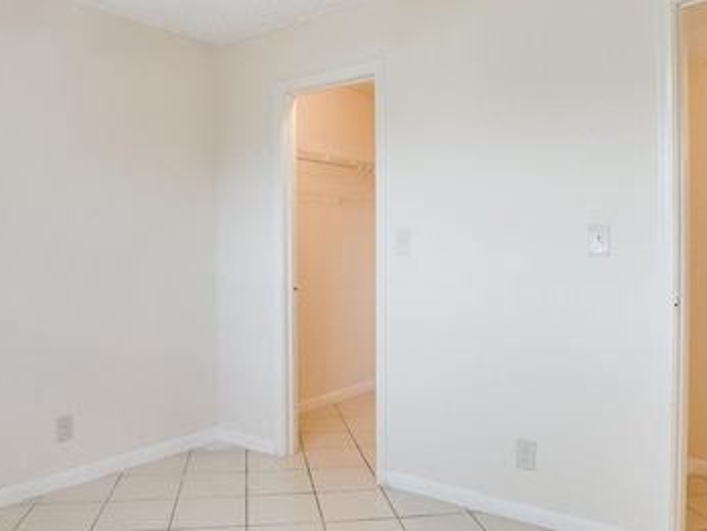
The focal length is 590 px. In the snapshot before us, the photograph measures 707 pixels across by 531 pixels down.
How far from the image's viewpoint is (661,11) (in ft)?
7.09

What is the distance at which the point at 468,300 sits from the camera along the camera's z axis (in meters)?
2.63

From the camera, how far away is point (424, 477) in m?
2.78

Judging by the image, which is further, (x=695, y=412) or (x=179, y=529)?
(x=695, y=412)

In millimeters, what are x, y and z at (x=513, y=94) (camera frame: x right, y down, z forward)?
(662, -716, 2489)

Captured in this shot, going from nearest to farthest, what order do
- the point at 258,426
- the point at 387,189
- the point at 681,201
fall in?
the point at 681,201 → the point at 387,189 → the point at 258,426

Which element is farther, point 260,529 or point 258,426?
point 258,426

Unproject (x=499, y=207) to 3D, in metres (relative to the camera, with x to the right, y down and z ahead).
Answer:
(0.61, -0.25, 2.54)

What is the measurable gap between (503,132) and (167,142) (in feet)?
5.98

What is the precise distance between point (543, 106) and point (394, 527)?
5.95 ft

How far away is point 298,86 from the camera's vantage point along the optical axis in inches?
124

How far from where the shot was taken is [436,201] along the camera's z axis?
270 centimetres

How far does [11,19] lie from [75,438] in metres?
1.98

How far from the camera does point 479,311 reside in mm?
2611

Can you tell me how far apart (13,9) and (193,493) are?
2.36 metres

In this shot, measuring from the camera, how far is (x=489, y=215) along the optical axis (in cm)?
256

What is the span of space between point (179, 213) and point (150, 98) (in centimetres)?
64

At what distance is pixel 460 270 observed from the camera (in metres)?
2.64

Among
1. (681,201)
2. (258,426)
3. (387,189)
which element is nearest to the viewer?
(681,201)

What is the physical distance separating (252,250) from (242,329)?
47 centimetres

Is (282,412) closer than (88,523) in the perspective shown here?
No

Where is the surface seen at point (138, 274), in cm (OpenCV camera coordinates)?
(-115, 5, 311)

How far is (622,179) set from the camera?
2.26 m
